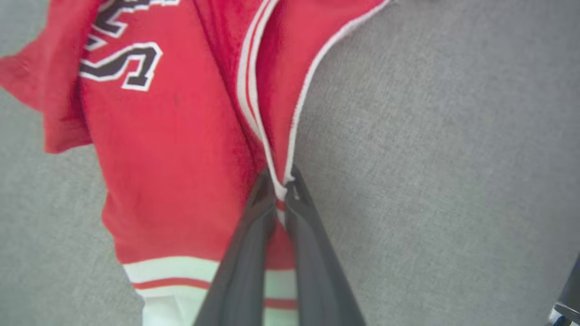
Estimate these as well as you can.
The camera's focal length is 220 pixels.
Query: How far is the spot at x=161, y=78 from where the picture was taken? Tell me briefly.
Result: 10.5cm from the camera.
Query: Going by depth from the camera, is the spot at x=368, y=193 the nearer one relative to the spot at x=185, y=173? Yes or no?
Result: No
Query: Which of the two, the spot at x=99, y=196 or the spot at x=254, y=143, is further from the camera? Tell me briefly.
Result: The spot at x=99, y=196.
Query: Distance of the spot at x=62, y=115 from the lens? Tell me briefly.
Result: Depth: 10.3cm.
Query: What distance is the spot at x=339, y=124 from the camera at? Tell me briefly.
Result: About 12.5cm.
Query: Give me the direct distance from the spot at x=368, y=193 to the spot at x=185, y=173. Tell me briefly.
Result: Around 9.6cm.
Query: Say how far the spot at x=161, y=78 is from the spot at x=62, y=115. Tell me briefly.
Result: My estimate is 5.3cm.
